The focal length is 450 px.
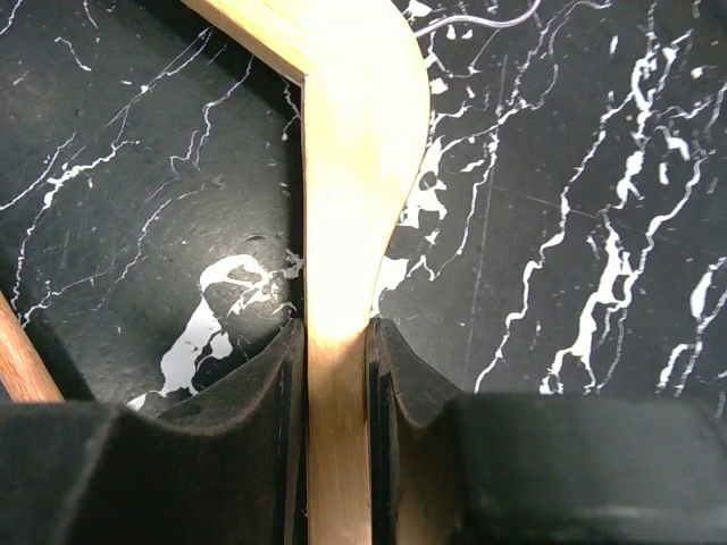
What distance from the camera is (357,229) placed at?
142 mm

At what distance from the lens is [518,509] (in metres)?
0.03

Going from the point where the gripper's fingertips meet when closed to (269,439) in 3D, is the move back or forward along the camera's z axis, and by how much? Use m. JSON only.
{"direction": "back", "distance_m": 0.072}

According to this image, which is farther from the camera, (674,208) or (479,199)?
(674,208)

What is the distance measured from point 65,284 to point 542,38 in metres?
0.22

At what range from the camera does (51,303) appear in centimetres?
13.2

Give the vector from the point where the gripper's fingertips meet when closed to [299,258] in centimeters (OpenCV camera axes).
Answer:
(-1.5, -2.3, 0.9)

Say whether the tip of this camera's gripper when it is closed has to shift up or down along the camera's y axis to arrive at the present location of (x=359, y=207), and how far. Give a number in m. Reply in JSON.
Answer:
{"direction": "up", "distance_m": 0.039}

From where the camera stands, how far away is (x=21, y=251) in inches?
5.16

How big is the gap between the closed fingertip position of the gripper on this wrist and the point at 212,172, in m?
0.07

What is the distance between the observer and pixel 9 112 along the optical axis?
134mm

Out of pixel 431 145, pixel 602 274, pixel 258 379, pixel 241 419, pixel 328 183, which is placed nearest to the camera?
pixel 241 419

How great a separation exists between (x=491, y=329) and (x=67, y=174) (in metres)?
0.16

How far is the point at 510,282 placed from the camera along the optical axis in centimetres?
18.7

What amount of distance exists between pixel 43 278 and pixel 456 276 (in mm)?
140

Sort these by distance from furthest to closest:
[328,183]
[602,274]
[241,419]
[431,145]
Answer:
[602,274] → [431,145] → [328,183] → [241,419]

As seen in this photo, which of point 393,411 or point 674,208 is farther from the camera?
point 674,208

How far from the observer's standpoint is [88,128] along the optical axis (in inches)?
5.52

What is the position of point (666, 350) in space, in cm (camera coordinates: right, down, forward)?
(14.5, 3.5, 21.2)

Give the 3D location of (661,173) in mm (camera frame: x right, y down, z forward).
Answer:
(150, -52, 223)

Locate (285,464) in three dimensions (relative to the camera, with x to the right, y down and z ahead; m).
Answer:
(-0.017, 0.040, 0.094)

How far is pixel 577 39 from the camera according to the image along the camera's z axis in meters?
0.21

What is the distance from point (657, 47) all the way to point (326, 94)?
0.20 metres

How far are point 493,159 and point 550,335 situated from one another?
7.9 centimetres

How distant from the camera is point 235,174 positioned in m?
0.15

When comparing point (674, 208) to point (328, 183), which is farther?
point (674, 208)

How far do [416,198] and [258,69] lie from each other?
0.245 feet
